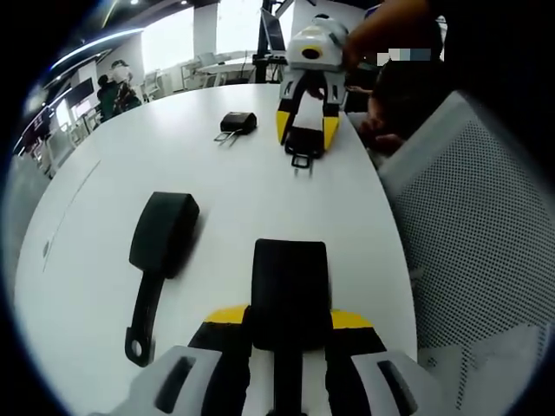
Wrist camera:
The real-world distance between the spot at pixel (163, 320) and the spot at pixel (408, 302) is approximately 211 mm.
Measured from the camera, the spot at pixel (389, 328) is 115 mm away.
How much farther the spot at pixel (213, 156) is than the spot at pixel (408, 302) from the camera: 98 mm.
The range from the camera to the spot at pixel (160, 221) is 128 mm.
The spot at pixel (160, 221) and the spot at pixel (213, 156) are 132 mm apart.
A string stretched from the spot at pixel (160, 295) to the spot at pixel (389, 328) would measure 192 mm.
